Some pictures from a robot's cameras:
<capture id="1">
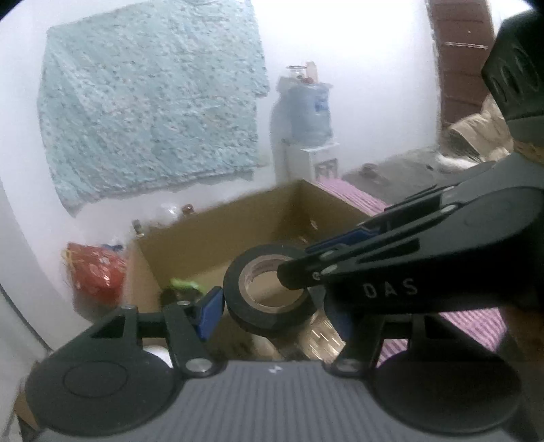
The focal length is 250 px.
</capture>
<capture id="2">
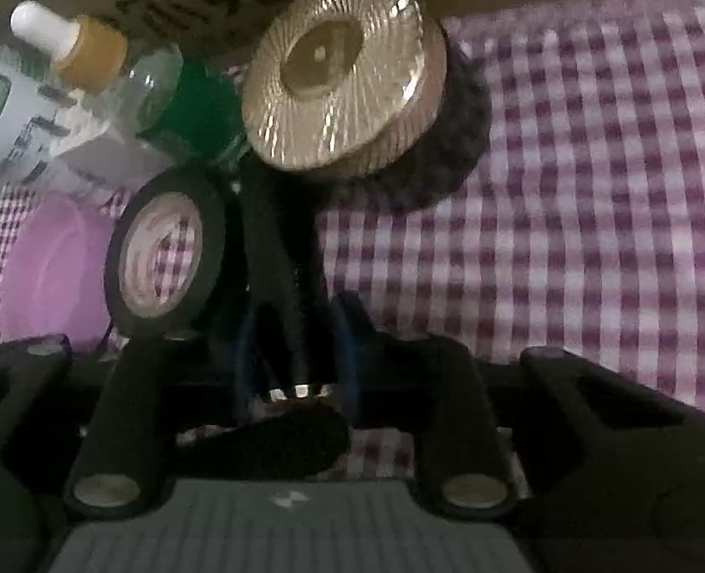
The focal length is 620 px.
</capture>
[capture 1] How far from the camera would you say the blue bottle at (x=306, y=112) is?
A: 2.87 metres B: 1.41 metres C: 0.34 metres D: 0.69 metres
B: 1.41 metres
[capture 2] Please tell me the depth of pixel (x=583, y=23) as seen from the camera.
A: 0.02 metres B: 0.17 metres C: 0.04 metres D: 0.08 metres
B: 0.17 metres
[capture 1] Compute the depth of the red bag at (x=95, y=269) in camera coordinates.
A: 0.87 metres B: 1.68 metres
A: 0.87 metres
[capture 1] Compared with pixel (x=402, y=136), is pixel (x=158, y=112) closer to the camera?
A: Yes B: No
A: Yes
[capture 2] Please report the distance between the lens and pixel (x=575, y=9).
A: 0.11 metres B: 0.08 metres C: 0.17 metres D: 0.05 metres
C: 0.17 metres
